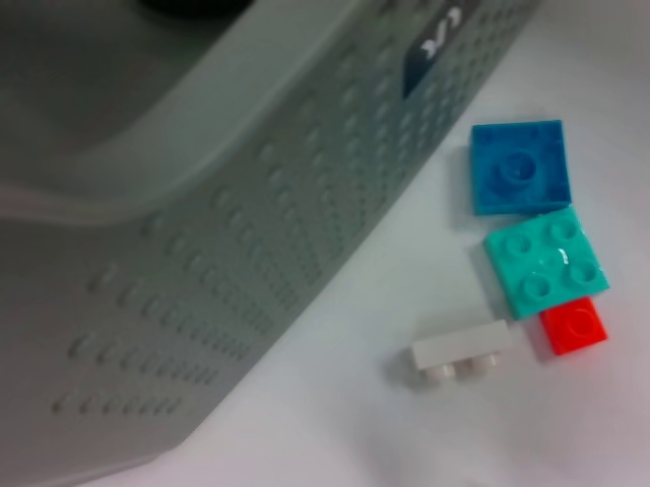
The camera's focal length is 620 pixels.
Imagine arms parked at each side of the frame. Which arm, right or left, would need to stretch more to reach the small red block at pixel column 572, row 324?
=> left
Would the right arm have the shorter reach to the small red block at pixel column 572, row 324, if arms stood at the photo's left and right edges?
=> yes
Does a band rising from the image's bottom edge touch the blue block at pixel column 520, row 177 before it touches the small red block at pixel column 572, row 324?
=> no
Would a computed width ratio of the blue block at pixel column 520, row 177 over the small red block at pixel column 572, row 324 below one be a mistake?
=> yes
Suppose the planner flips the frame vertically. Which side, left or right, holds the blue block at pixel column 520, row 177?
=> right
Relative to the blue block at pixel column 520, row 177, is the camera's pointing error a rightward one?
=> no
